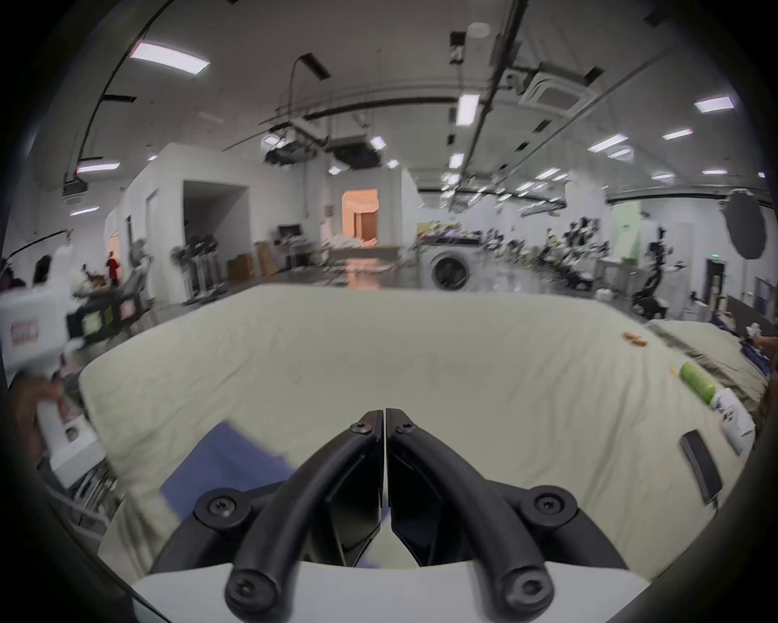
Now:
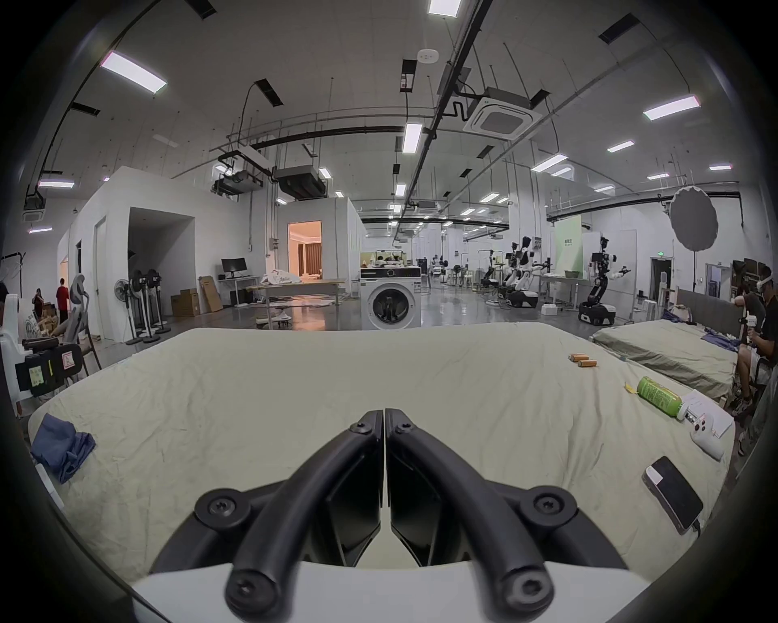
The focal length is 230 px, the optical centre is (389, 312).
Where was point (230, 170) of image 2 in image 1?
[282, 141]
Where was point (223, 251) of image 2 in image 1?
[278, 218]
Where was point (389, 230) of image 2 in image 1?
[444, 201]
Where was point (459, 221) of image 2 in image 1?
[515, 196]
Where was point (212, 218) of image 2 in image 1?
[266, 187]
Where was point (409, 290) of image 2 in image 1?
[468, 260]
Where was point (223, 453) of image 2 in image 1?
[313, 387]
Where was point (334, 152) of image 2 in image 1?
[387, 122]
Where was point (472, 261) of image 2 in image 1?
[528, 237]
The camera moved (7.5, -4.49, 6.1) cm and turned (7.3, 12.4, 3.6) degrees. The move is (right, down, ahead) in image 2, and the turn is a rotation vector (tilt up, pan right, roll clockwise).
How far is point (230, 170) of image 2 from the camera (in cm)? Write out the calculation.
In image 1: (282, 141)
Lens distortion: too large to triangulate
Depth by eye ~ 433.2 cm
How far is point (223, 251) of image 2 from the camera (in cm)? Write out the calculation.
In image 1: (278, 218)
Lens distortion: too large to triangulate
Depth by eye ~ 491.7 cm
